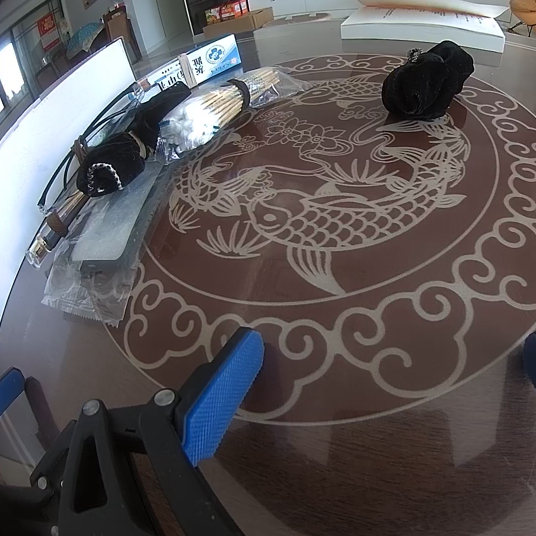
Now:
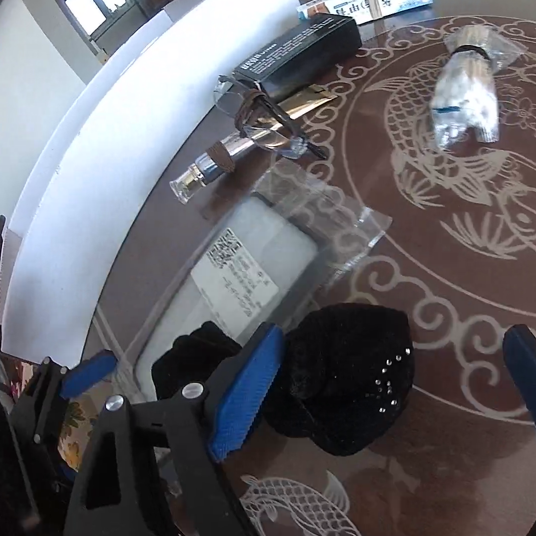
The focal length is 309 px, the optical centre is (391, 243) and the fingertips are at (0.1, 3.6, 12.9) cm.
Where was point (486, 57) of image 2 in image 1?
[241, 89]
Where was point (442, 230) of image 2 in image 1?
[197, 247]
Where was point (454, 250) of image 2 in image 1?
[205, 261]
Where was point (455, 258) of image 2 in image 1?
[206, 268]
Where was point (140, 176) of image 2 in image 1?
[5, 252]
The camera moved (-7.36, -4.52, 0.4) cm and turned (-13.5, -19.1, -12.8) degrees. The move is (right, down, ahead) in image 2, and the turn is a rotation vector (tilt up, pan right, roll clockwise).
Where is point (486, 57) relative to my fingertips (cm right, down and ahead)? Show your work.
Match in image 1: (241, 89)
Lens distortion: too large to triangulate
Depth ≈ 17.3 cm
Right of the camera ≈ 6.4 cm
Down from the camera ≈ -12.5 cm
Offset = (right, down, depth) − fingertips = (6.4, -12.5, 17.3) − (0.1, 3.6, 12.9) = (6.3, -16.1, 4.4) cm
If I closed now, would that point be between the fingertips? no
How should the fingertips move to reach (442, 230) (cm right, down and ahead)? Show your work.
Match in image 1: (197, 247)
Lens distortion: too large to triangulate
Depth ≈ 15.8 cm
Right of the camera = (x − centre x) × depth / focal length = (442 − 391) × 15.8 / 309 = 2.6 cm
Down from the camera = (y − centre y) × depth / focal length = (230 − 243) × 15.8 / 309 = -0.7 cm
Offset = (right, down, depth) − fingertips = (2.6, -0.7, 15.8) − (0.1, 3.6, 12.9) = (2.5, -4.3, 2.9) cm
If I closed now, would that point be between the fingertips? no
